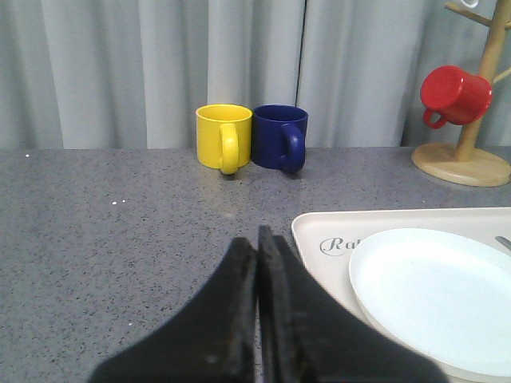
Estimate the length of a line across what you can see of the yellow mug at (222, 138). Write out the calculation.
Real span ~ 8.4 cm
Opposite edges: (196, 138), (250, 140)
Span in pixels = sqrt((250 - 196)**2 + (140 - 138)**2) = 54 px
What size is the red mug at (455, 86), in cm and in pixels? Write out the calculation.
Real span ~ 8.8 cm
Opposite edges: (453, 65), (460, 125)
Span in pixels = sqrt((460 - 453)**2 + (125 - 65)**2) = 60 px
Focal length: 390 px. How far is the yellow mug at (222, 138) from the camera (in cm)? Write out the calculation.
Distance from the camera = focal length * real span / span in pixels = 390 * 8.4 / 54 = 60.7 cm
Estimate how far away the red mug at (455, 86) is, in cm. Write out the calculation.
Distance from the camera = focal length * real span / span in pixels = 390 * 8.8 / 60 = 57.2 cm
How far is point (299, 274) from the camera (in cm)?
9.3
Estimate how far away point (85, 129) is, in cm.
65.7
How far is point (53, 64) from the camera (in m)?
0.602
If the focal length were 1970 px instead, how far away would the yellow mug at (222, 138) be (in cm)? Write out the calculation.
Distance from the camera = focal length * real span / span in pixels = 1970 * 8.4 / 54 = 306.4 cm
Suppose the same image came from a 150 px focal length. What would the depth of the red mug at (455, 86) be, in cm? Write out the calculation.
Distance from the camera = focal length * real span / span in pixels = 150 * 8.8 / 60 = 22.0 cm
